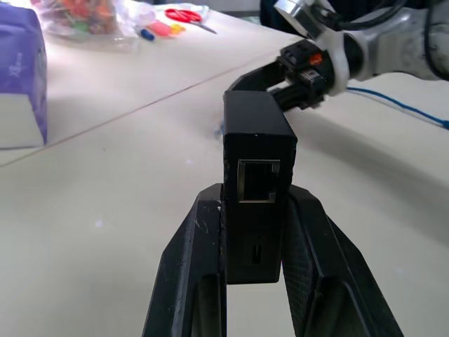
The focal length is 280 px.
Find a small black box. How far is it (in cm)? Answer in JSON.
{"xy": [257, 182], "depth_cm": 8.0}
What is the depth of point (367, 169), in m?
0.279
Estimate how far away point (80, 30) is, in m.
0.419
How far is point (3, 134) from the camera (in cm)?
21.8
